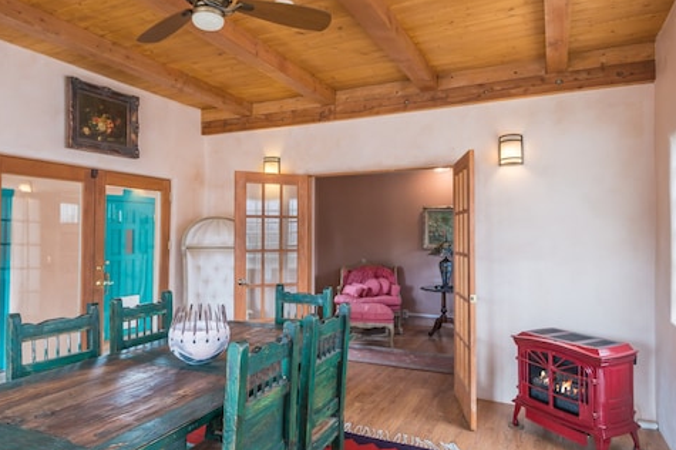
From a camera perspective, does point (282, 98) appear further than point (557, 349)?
Yes

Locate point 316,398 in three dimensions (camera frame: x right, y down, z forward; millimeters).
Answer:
(-100, 780, 2110)

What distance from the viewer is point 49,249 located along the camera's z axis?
379 cm

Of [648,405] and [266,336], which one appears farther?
[648,405]

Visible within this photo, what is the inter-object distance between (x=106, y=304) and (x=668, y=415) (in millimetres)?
4482

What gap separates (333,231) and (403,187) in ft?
4.54

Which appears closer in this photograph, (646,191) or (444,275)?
(646,191)

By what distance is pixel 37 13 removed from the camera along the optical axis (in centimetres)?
292

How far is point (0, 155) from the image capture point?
341cm

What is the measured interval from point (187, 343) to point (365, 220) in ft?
19.1

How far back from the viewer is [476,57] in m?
3.86

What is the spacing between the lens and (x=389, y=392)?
4.11 metres

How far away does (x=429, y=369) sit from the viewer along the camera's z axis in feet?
15.6

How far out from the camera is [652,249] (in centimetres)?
359

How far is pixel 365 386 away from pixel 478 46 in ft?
9.88

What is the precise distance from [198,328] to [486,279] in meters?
2.69

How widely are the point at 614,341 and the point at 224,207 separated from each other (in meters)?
3.90

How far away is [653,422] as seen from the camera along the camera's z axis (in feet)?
11.6

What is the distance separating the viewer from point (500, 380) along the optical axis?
4.00 meters

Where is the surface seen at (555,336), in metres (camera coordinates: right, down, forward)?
(1.53, 0.79, 3.39)

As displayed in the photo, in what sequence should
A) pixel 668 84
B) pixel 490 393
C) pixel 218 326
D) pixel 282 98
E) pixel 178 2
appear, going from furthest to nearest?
1. pixel 282 98
2. pixel 490 393
3. pixel 668 84
4. pixel 178 2
5. pixel 218 326

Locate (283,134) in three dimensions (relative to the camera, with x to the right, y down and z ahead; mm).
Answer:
(-589, -972, 4998)

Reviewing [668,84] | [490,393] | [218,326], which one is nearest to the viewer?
[218,326]
